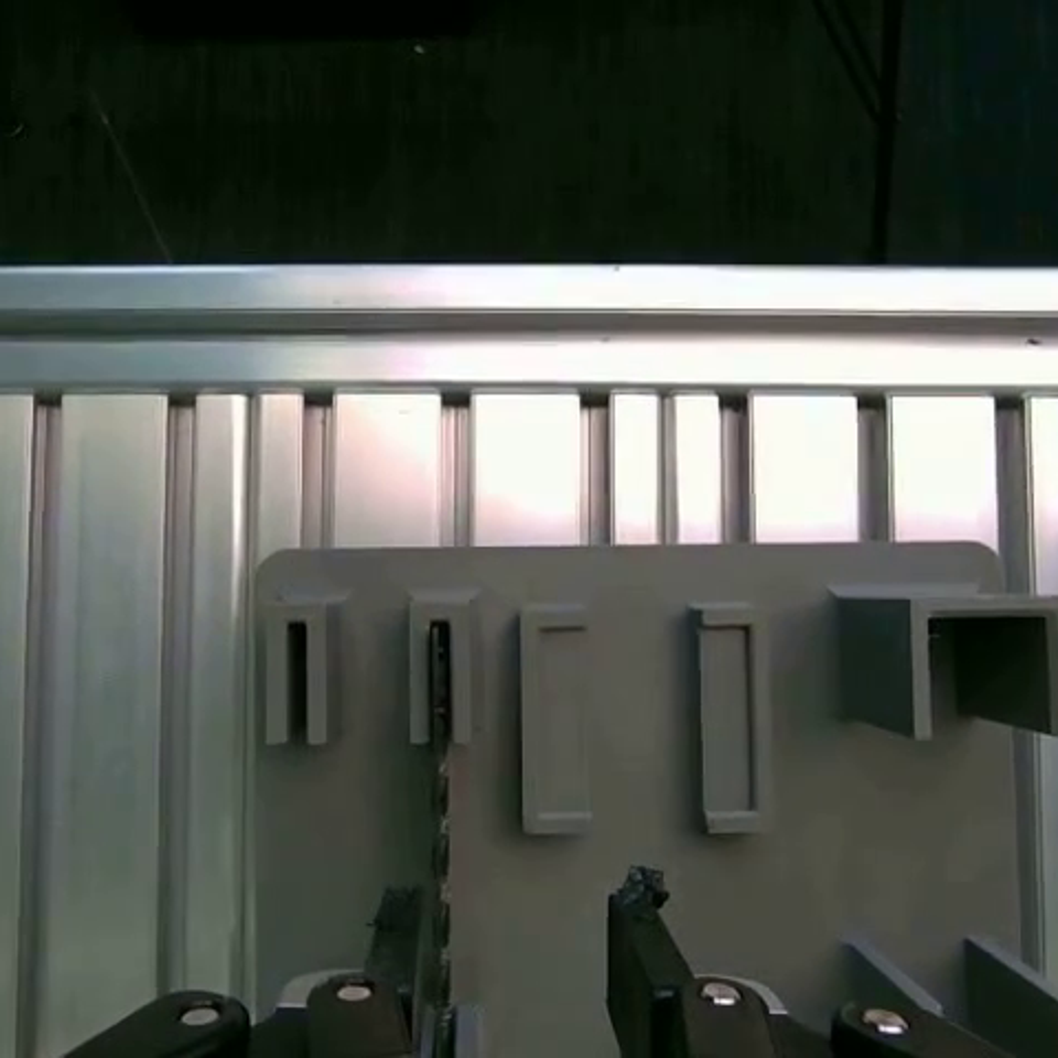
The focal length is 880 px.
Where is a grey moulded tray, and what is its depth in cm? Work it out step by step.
Position in the image: (776, 721)
Edges: (254, 801), (1015, 801)
Apparent span = 1015 - 254 = 761 px
Actual span ≈ 20.9 cm
Distance from the camera = focal length · actual span / apparent span = 880 · 20.9 / 761 = 24.2 cm
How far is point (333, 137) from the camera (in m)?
1.085
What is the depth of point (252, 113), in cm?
108.8
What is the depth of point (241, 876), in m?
0.243
